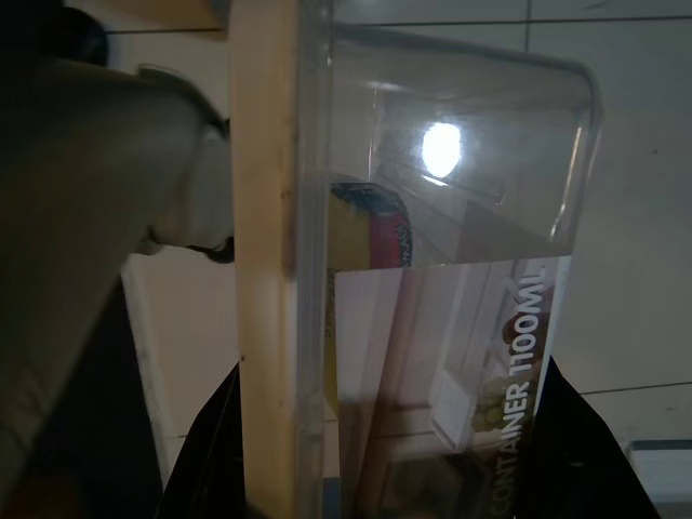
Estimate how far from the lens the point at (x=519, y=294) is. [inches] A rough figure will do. 3 inches
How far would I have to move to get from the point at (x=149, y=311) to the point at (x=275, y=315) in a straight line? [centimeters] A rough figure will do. 67 centimeters
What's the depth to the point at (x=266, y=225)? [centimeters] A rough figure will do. 6 centimeters
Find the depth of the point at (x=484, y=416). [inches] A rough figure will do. 3 inches
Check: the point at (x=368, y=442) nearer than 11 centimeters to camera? yes
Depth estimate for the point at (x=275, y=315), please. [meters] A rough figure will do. 0.07 meters
